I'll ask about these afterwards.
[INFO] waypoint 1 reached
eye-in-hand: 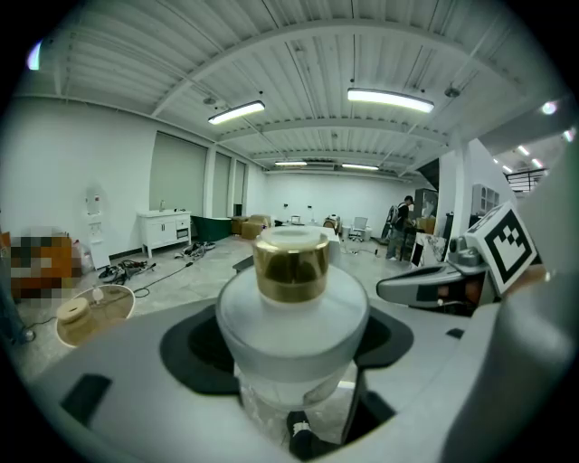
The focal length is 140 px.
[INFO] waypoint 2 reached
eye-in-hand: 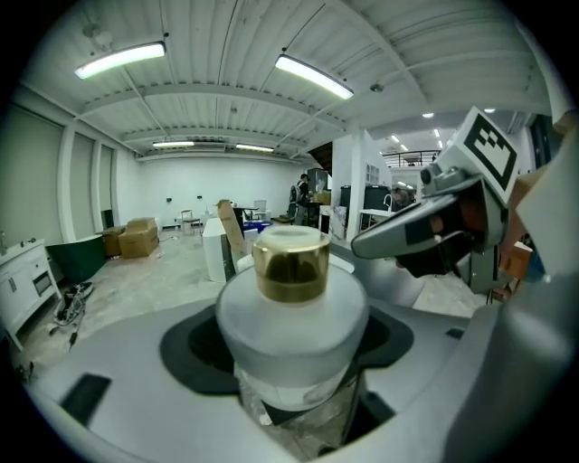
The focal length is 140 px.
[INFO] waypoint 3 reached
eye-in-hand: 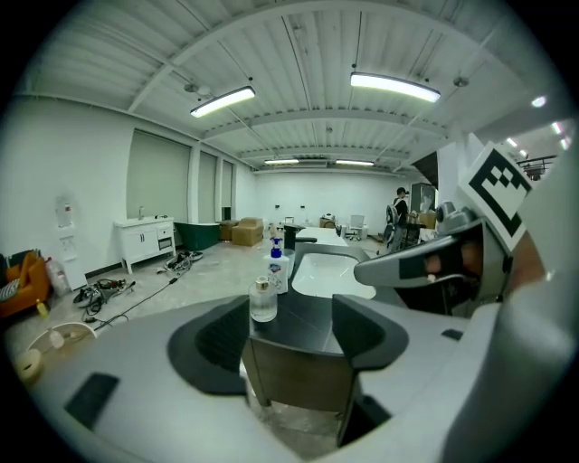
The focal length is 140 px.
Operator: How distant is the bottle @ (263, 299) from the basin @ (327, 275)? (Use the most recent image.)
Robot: About 49 cm
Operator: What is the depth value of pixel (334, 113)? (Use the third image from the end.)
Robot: About 201 cm
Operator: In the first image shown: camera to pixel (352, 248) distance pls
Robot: About 362 cm
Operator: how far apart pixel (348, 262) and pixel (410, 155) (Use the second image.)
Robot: About 553 cm
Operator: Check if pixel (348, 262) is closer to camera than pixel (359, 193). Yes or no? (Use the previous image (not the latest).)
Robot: Yes
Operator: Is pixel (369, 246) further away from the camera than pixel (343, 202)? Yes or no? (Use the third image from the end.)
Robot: No
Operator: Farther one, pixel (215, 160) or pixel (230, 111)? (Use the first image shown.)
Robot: Pixel (215, 160)
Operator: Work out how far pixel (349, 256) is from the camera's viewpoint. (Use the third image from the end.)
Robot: About 297 cm
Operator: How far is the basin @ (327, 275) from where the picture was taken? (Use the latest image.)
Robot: About 68 cm
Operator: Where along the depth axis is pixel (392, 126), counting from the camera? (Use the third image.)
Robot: About 197 cm
